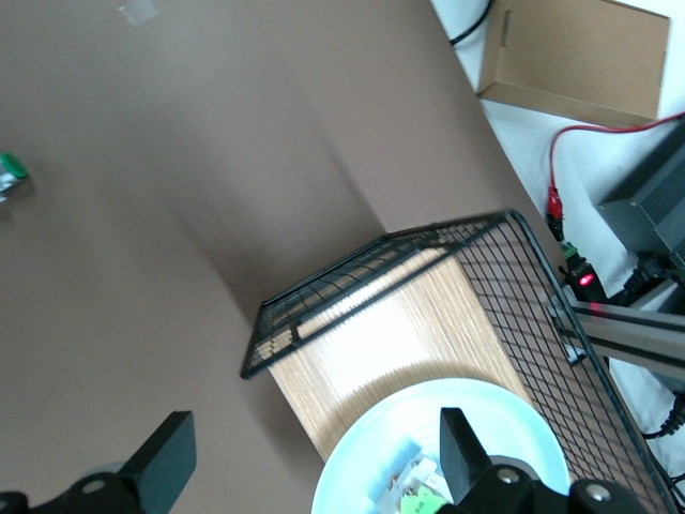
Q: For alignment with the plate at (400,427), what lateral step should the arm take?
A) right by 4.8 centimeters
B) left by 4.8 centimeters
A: A
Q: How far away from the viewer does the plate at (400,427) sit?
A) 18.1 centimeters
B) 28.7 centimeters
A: B
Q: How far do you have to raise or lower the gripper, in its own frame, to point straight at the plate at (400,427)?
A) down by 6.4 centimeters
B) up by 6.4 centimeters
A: A
